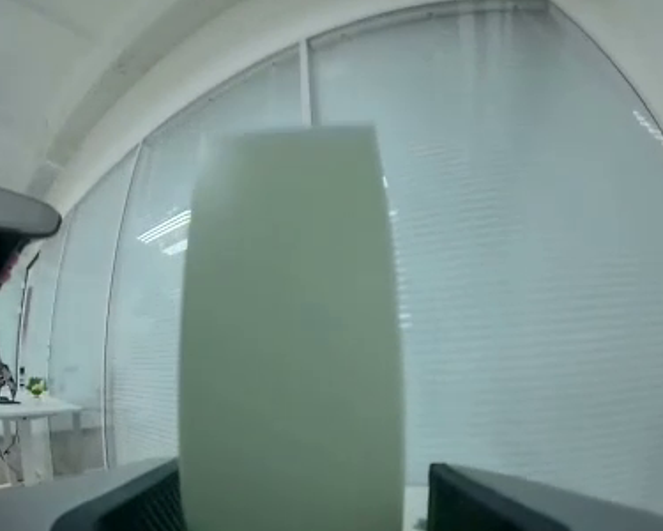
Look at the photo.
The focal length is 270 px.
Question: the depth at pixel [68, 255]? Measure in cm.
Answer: 145.7 cm.

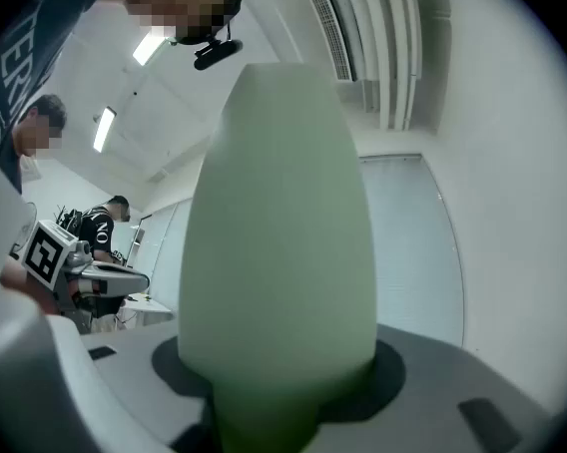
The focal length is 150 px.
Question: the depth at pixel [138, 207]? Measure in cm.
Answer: 294.2 cm.

